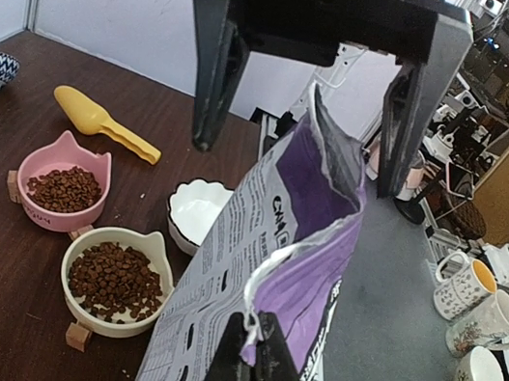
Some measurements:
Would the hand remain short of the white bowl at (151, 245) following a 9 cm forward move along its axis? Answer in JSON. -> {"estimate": true}
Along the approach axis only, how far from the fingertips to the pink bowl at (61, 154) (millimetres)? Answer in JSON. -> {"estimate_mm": 314}
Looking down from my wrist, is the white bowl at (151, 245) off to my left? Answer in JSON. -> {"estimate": true}
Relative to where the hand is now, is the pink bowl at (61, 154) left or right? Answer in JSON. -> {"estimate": "left"}
